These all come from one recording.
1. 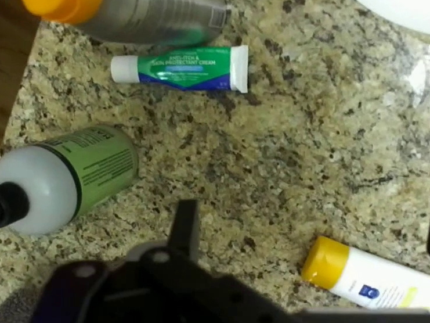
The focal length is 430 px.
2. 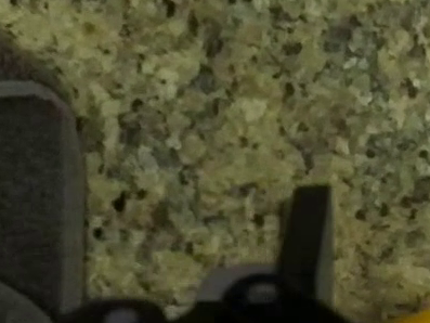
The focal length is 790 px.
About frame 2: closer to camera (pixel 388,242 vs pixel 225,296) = pixel 225,296
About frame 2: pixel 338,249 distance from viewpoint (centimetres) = 30.4
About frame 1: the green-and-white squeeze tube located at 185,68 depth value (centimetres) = 34.8
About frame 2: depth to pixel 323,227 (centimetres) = 13.8
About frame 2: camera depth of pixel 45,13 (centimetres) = 34.2
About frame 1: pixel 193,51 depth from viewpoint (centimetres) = 34.8
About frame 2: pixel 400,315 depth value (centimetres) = 29.7
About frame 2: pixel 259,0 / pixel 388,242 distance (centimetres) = 10.7
